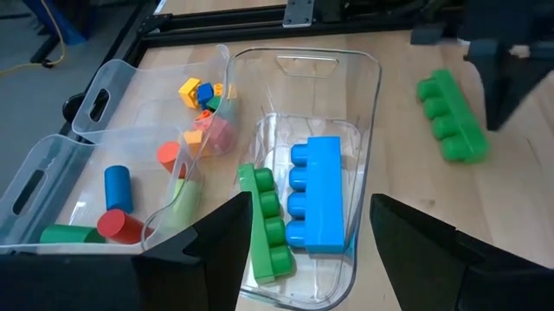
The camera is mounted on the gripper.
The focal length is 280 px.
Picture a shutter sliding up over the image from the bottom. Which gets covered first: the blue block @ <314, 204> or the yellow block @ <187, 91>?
The blue block
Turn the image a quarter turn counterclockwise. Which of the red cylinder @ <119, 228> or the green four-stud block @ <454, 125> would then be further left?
The green four-stud block
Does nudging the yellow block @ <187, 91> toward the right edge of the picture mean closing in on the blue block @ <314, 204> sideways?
Yes
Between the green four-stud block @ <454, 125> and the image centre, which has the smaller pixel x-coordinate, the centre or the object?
The centre
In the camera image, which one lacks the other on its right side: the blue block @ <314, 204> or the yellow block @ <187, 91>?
The blue block
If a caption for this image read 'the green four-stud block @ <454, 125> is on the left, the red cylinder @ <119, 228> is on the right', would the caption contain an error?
Yes
